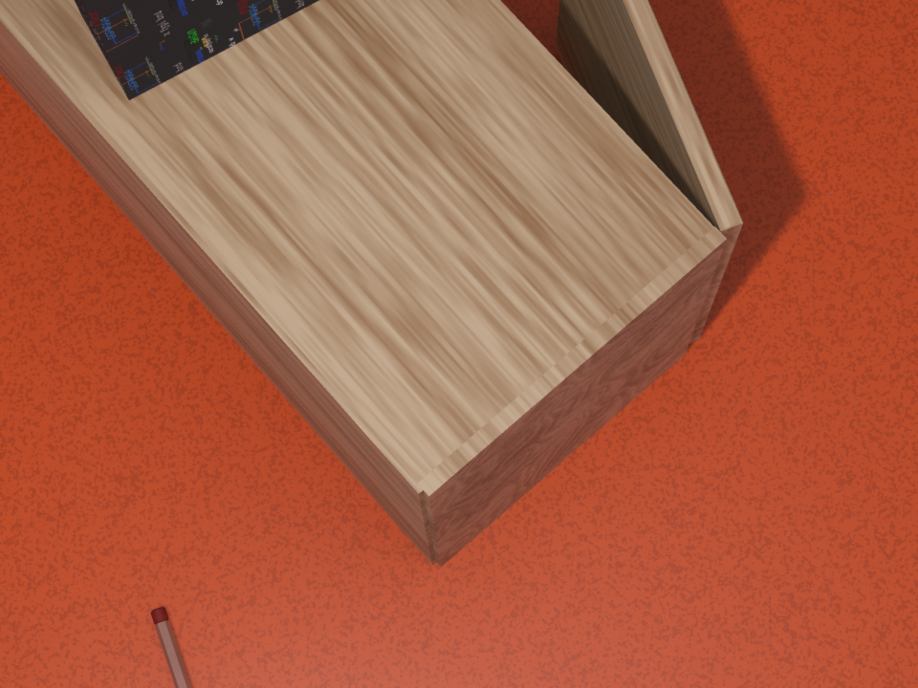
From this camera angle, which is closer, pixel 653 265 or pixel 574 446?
pixel 653 265

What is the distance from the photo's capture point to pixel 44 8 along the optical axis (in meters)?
1.342

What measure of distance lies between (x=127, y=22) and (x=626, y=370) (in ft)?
1.322

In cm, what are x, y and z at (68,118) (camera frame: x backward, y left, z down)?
(-143.6, 24.7, -14.2)

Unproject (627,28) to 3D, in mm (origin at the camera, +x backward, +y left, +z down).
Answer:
(-1355, -101, -188)

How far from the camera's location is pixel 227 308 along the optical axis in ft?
4.776

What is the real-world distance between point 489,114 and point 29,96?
40.7 cm

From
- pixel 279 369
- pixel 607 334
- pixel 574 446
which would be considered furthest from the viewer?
pixel 574 446

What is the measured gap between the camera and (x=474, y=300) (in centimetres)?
129.7

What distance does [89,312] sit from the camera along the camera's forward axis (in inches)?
63.12

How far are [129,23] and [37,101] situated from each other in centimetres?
33.0

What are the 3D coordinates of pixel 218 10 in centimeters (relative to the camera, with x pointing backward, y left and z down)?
(-127.8, 13.5, -18.7)

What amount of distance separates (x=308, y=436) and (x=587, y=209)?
355mm

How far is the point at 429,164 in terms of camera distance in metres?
1.316

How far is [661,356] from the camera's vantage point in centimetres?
150.8

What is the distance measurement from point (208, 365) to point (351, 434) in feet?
0.867

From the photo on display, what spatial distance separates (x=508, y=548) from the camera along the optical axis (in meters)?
1.560

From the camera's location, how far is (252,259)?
130.5cm

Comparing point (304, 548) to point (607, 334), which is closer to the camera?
point (607, 334)

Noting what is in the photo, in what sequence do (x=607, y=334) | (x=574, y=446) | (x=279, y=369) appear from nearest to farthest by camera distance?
(x=607, y=334), (x=279, y=369), (x=574, y=446)

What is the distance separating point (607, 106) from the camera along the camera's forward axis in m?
1.520

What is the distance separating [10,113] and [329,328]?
45.3cm
